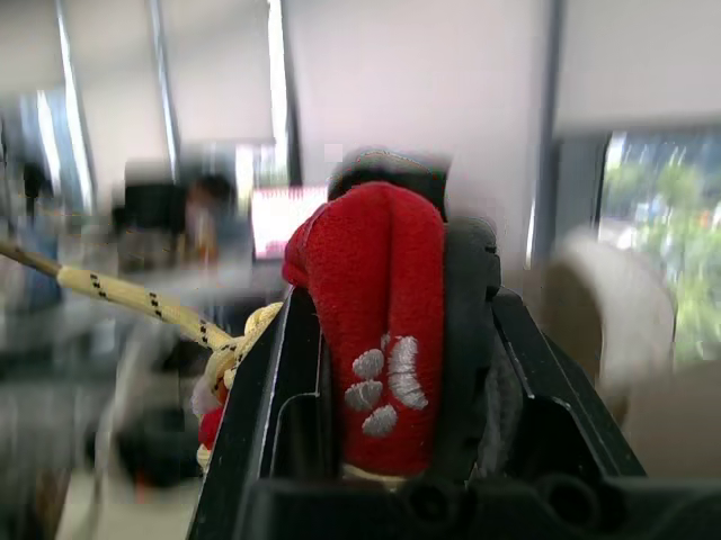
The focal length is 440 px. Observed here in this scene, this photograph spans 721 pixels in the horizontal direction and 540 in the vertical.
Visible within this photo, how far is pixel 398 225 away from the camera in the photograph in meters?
0.07

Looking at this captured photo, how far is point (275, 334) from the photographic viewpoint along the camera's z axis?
0.07 m

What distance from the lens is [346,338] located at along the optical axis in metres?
0.07

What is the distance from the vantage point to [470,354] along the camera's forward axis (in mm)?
66

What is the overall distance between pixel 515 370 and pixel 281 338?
3.6 cm

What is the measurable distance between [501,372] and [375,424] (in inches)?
0.82

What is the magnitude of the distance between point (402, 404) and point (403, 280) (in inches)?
0.74

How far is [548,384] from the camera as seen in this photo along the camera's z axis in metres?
0.06

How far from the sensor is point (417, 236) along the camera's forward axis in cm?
7.1

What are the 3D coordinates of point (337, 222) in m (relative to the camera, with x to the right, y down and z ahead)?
(-0.004, -0.008, 0.071)

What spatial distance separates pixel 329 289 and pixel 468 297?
2.2cm

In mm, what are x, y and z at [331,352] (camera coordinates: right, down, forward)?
(-5, 13, 67)

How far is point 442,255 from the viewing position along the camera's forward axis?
0.07 meters

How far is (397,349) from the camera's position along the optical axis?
0.07m

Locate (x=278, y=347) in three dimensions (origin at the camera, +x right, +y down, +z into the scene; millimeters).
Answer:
(-13, 12, 68)

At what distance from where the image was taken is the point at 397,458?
2.66 inches

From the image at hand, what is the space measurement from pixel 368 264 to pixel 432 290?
0.01 meters

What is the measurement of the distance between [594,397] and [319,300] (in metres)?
0.04
